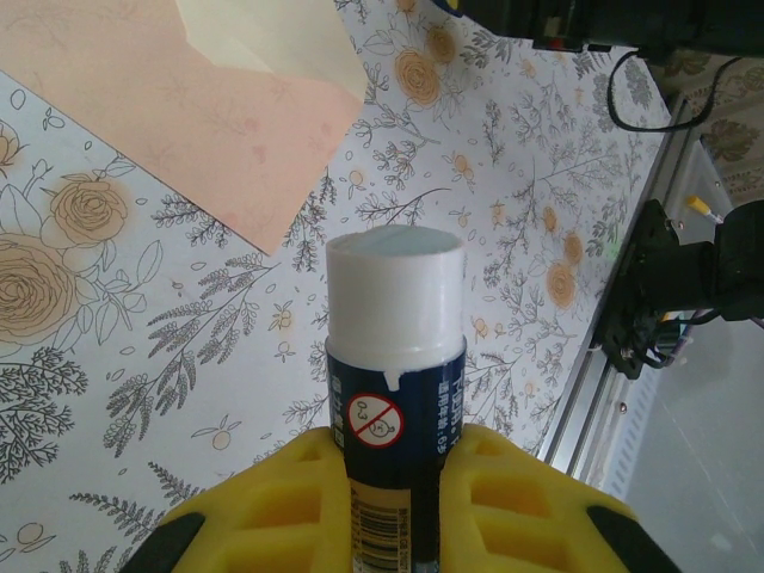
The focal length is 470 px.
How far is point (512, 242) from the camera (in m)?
0.357
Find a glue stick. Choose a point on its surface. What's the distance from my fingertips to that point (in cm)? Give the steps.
Where the fingertips would meet: at (395, 457), depth ≈ 9.4 cm
Glue stick: at (396, 345), depth ≈ 7.1 cm
Ahead = object depth - fingertip depth = 7.1 - 9.4 = -2.3 cm
Right of the fingertips ≈ 0.0 cm
Down from the fingertips ≈ -2.5 cm
Total distance = sqrt(ahead^2 + right^2 + down^2) = sqrt((-2.3)^2 + 0.0^2 + (-2.5)^2) = 3.4 cm
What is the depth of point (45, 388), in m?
0.178
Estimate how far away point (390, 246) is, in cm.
7.3
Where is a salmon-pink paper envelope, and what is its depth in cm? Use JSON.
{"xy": [232, 98], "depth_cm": 23.3}
